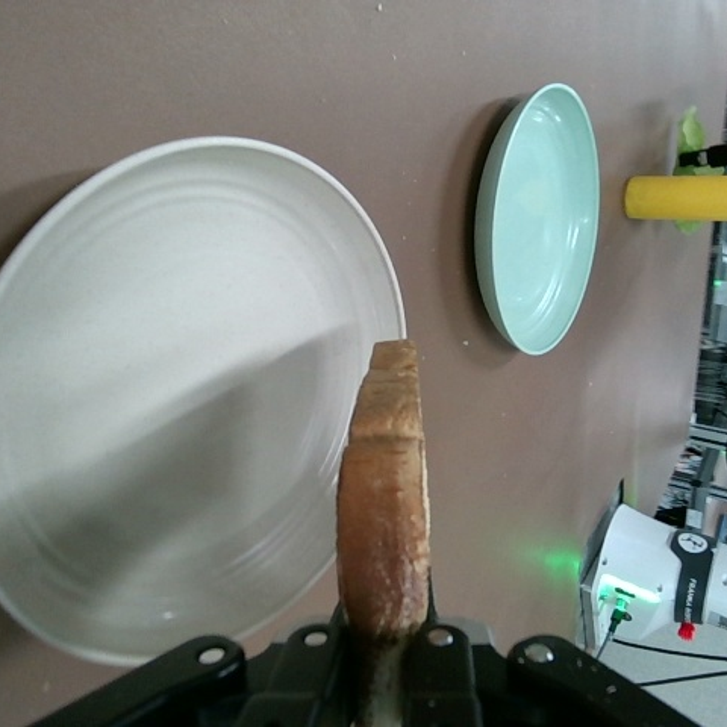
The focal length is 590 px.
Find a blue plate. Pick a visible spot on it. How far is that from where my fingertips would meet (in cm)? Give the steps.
Where the fingertips would meet: at (390, 591), depth ≈ 16.4 cm
Blue plate: at (538, 197), depth ≈ 47.4 cm
Forward = object depth − fingertip depth = 47.4 − 16.4 = 31.0 cm
Right of the fingertips ≈ 10.0 cm
Down from the fingertips ≈ -20.2 cm
Straight-line distance = √(forward² + right² + down²) = √(31.0² + 10.0² + (-20.2)²) = 38.3 cm
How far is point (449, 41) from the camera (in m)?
0.349
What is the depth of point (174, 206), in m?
0.211
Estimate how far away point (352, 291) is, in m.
0.296
